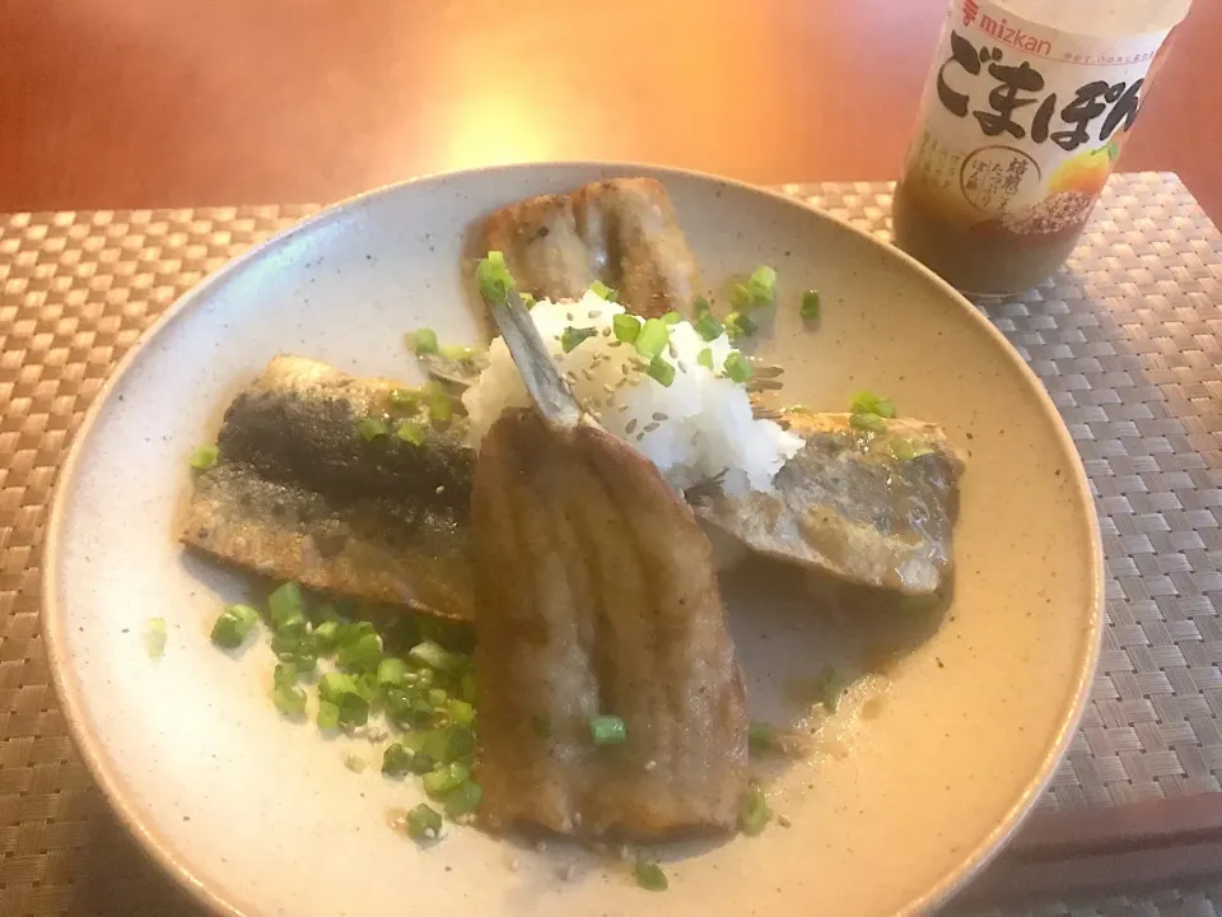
Looking at the picture, what's the actual width of the fried fish fillet seen at x=336, y=494?
~2.0 inches.
From the camera, how far is the fried fish fillet seen at x=336, y=494?
~13.5 inches.
